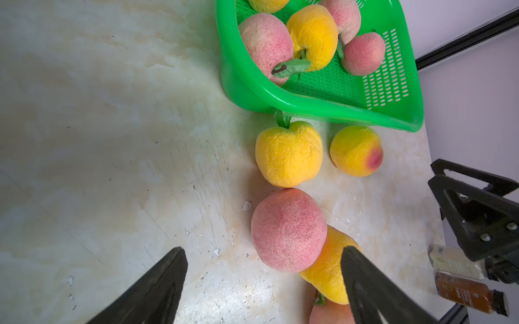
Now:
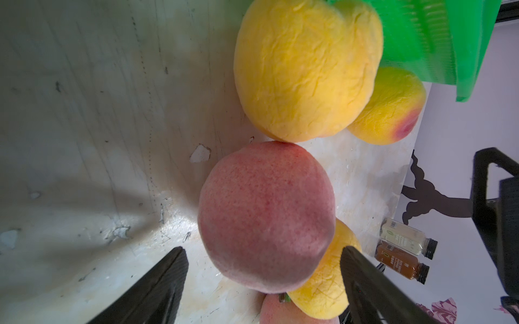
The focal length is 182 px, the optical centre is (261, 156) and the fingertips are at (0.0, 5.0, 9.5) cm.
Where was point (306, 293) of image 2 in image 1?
[324, 279]
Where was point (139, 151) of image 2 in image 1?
[220, 208]
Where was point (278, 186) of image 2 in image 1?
[285, 207]
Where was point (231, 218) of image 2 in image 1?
[266, 227]
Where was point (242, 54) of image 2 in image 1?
[258, 156]
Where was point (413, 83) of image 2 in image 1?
[365, 133]
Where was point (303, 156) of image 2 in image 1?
[297, 192]
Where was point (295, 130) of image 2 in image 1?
[288, 181]
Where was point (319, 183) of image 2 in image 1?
[307, 203]
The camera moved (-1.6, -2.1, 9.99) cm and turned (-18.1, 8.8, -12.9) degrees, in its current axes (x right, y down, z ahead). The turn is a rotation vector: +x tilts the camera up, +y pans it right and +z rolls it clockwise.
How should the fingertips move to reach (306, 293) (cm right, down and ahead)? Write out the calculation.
In image 1: (324, 279)
Lens distortion: small
Corrected for the turn = (324, 279) rotated by (18.1, -8.8, 12.9) degrees = (269, 212)
Parallax in y = 212 - 293 = -81 px
Pixels from centre = 212 - 156 = 56 px
Depth = (focal length · move down - pixels from centre · move ahead) / parallax = (182 · (-2.1) - 56 · 9.99) / (-81) = (-382.2 - 559.44) / (-81) = -941.64 / (-81) = 11.6 cm
Right of the camera ≈ 2.9 cm
Down from the camera ≈ 8.2 cm
From the fingertips = (right, down, depth) - fingertips = (2.9, 8.2, 11.6) - (0.0, 5.0, 9.5) = (2.9, 3.2, 2.1) cm
Between the fingers? no
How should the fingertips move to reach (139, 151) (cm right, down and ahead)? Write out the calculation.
In image 1: (220, 208)
Lens distortion: small
Corrected for the turn = (220, 208) rotated by (18.1, -8.8, 12.9) degrees = (187, 137)
Parallax in x = 187 - 139 = 48 px
Pixels from centre = 187 - 261 = -74 px
Depth = (focal length · move right - pixels from centre · move ahead) / parallax = (182 · (-1.6) - (-74) · 9.99) / 48 = (-291.2 - (-739.26)) / 48 = 448.06 / 48 = 9.3 cm
Right of the camera = (x - centre x) · depth / focal length = (139 - 261) · 9.3 / 182 = -6.2 cm
Down from the camera = (y - centre y) · depth / focal length = (151 - 156) · 9.3 / 182 = -0.3 cm
From the fingertips = (right, down, depth) - fingertips = (-6.2, -0.3, 9.3) - (0.0, 5.0, 9.5) = (-6.2, -5.3, -0.2) cm
Between the fingers? no
